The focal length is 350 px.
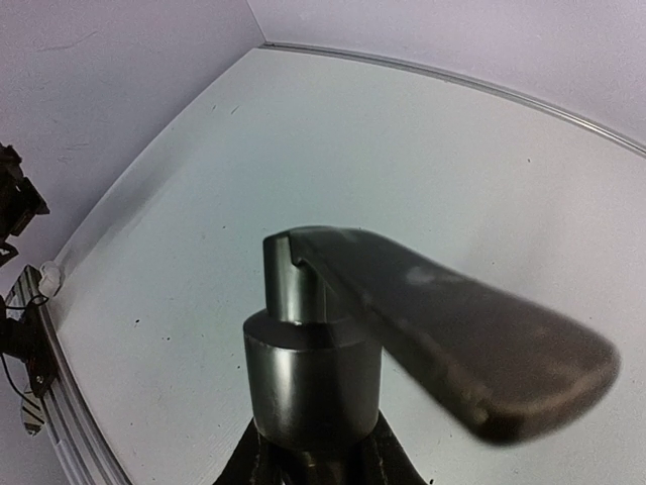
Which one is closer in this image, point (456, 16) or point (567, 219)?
point (567, 219)

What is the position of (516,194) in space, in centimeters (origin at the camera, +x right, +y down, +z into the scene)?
(22.6, -5.5, 34.6)

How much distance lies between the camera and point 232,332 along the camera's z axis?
373 millimetres

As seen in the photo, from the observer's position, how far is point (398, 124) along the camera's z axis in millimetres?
451

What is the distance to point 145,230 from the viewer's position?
0.51 metres

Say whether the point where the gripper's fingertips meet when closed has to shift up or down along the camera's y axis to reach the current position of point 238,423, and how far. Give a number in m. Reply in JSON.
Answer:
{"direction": "down", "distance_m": 0.134}

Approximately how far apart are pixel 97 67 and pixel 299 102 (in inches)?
15.51

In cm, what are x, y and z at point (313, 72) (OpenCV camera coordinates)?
(-0.4, -30.9, 58.1)

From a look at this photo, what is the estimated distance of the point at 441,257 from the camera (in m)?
0.34

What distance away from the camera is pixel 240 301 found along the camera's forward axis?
39.0cm

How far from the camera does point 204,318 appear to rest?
0.40 metres

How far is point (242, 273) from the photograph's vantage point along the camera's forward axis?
0.41 m

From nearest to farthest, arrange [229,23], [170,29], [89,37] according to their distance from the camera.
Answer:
[89,37] → [170,29] → [229,23]

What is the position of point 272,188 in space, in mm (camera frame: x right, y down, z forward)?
(-59, -73, 462)

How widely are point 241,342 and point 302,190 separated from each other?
20.3 cm

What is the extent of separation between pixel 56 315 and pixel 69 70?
443 mm

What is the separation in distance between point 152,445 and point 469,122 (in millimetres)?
567

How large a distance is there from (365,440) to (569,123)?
1.597 ft

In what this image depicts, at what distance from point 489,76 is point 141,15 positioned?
0.63 metres

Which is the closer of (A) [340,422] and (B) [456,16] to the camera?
(A) [340,422]

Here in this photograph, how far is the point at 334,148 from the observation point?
46.3cm

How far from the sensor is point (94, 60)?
492mm

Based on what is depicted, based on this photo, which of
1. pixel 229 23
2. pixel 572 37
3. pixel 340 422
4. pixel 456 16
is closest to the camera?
pixel 340 422

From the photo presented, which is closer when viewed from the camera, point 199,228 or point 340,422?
point 340,422

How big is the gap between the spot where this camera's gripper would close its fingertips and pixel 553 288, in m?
0.30

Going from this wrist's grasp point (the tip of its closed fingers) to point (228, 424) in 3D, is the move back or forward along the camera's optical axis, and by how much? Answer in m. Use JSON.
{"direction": "forward", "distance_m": 0.227}

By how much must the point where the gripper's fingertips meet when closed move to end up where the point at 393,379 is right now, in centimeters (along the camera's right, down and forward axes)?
(6.9, 7.4, 20.4)
